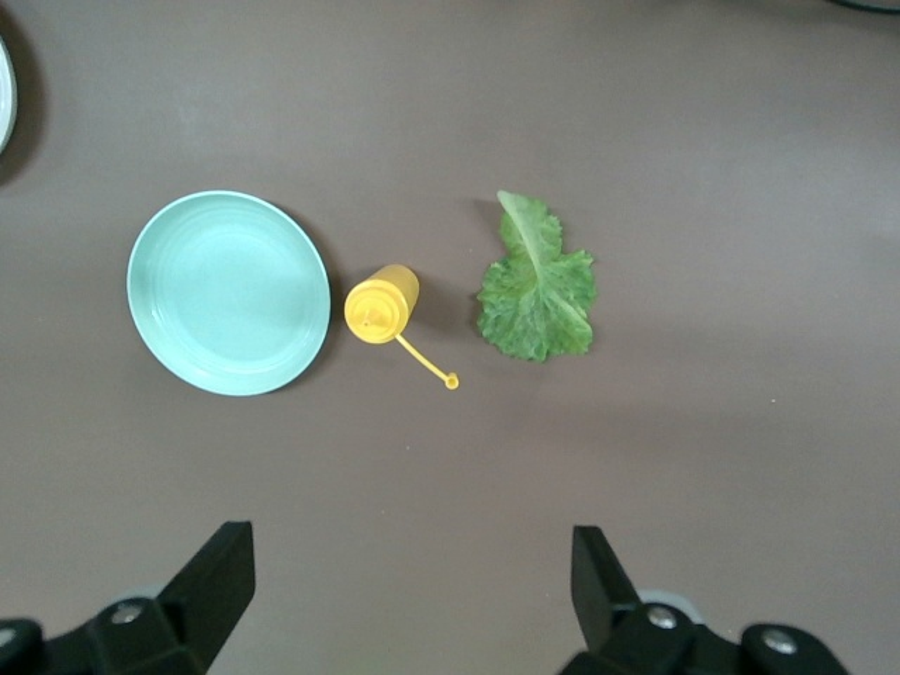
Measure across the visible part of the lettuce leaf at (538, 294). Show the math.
Real size ≈ 14.2 cm
Edges: (526, 359), (555, 215)
Size in the image = sqrt((555 - 526)^2 + (359 - 215)^2) = 147 px
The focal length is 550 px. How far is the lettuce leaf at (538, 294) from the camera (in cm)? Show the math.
Depth = focal length * real size / size in the image = 550 * 14.2 / 147 = 53.1 cm
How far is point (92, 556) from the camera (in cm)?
62.7
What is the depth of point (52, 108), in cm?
51.0
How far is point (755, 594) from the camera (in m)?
0.61
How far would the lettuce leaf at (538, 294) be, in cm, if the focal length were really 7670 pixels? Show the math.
Depth = focal length * real size / size in the image = 7670 * 14.2 / 147 = 740.9 cm
